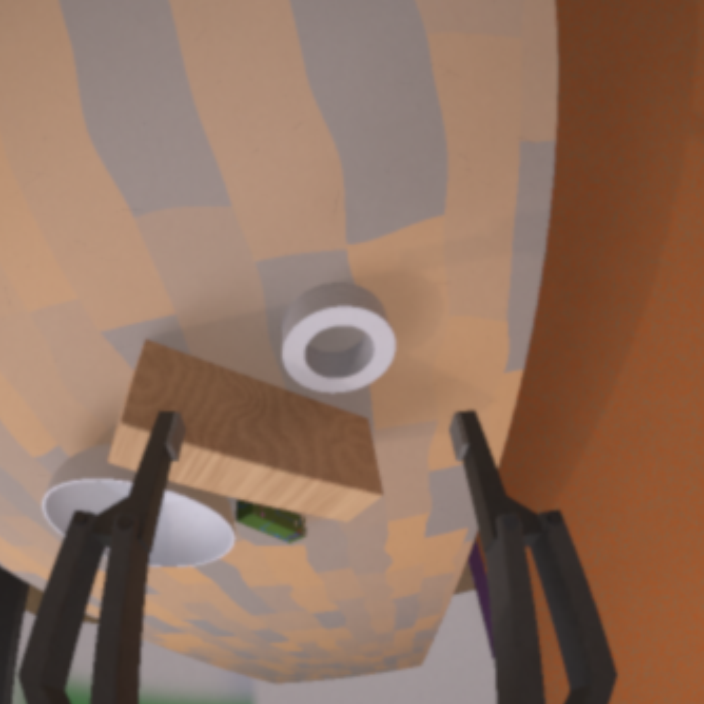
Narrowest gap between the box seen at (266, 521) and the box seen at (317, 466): 7 cm
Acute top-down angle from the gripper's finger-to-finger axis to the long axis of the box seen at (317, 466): 31 deg
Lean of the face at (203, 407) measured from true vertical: 0 deg
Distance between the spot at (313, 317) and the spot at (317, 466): 7 cm
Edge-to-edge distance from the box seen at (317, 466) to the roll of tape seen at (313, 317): 2 cm
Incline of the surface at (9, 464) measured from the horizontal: 0 deg
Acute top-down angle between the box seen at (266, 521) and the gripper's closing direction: 50 deg
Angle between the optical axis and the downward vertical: 42 deg
